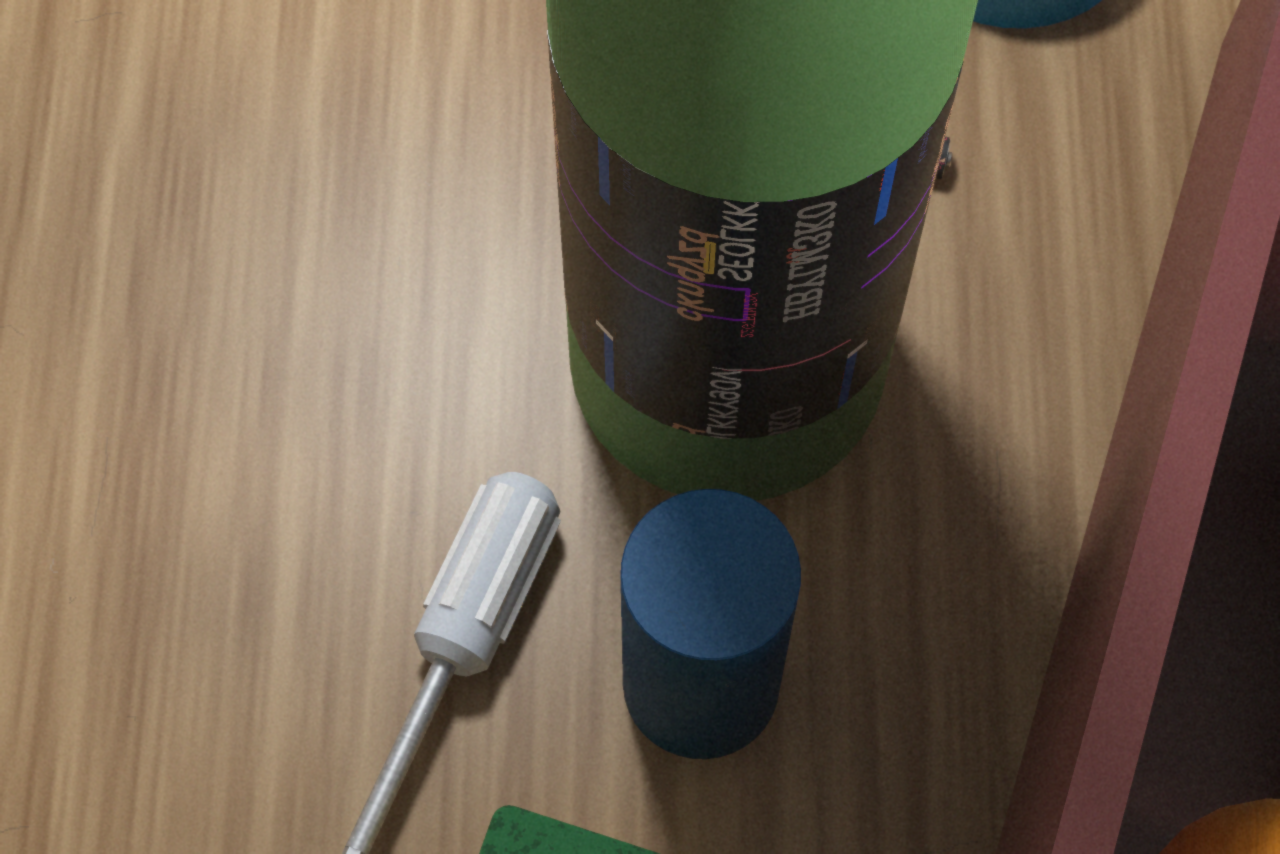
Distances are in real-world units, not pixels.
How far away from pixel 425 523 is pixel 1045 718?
15.0 centimetres

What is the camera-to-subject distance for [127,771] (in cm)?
53.0

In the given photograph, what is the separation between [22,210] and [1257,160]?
0.299 meters

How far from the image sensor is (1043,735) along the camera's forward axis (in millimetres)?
492

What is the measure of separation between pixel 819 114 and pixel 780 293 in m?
0.067

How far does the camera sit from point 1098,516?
0.527 metres

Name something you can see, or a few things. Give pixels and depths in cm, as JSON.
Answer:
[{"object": "cylinder", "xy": [706, 621], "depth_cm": 46.2}]

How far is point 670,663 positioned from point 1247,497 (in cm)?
16.2

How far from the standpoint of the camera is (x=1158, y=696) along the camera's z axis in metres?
0.533

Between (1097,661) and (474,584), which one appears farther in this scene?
(474,584)

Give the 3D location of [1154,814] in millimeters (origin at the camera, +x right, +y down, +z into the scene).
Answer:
(113, 85, 523)

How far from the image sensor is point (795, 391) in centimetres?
49.7

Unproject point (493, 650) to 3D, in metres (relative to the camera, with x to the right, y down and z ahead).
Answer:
(-0.033, 0.050, 0.529)

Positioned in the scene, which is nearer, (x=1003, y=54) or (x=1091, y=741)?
(x=1091, y=741)

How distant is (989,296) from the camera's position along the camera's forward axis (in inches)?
22.62

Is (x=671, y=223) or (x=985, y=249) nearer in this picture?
(x=671, y=223)

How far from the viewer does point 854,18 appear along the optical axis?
374 millimetres

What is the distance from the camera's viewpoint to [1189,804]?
20.63 inches
